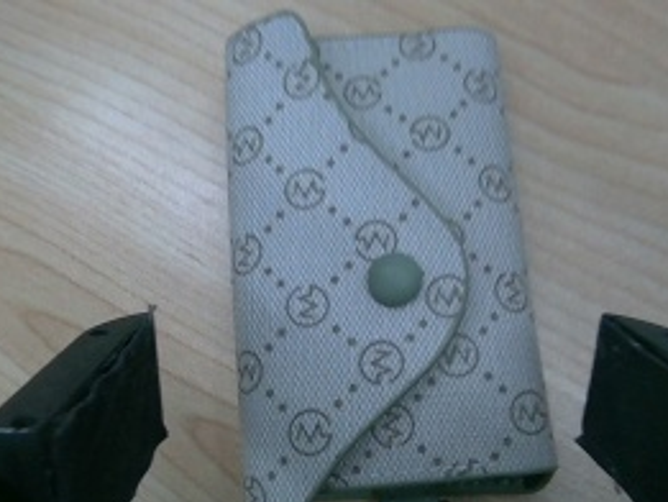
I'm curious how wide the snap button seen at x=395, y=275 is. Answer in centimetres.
1.1 centimetres
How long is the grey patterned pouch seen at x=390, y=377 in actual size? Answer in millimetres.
I make the grey patterned pouch seen at x=390, y=377 about 100 millimetres.
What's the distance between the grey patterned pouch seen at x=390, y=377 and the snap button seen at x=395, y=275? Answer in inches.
It comes to 0.8 inches.
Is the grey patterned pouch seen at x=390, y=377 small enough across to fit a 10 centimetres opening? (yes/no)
yes
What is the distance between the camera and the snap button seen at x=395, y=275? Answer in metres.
Maybe 0.109 metres.
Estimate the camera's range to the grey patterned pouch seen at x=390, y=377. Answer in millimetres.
Close to 105 millimetres.
